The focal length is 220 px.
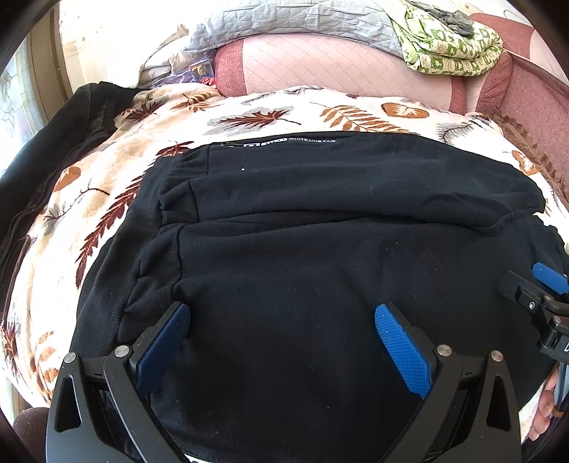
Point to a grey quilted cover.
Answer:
(284,21)

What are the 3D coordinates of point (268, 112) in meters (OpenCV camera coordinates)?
(-0.024, -0.211, 0.324)

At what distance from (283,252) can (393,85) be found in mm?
598

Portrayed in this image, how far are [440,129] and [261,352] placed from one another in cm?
45.4

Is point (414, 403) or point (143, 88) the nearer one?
point (414, 403)

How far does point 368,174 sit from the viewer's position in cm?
15.8

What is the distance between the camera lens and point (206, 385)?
82 millimetres

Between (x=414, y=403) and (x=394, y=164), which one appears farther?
(x=394, y=164)

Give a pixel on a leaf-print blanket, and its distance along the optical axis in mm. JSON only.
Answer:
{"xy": [117, 167], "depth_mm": 221}

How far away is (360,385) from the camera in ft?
0.26

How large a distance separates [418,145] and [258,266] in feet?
0.81

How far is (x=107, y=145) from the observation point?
314 mm

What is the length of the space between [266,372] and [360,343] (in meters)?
0.05

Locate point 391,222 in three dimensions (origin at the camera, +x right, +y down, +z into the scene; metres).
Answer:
(0.076, -0.011, 0.139)

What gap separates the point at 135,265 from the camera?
11.7 centimetres

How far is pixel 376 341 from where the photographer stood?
0.310 ft

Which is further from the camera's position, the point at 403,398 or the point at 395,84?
the point at 395,84

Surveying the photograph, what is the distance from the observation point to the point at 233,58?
0.42 m

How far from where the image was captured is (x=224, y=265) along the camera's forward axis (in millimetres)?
121

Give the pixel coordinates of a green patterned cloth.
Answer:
(452, 46)
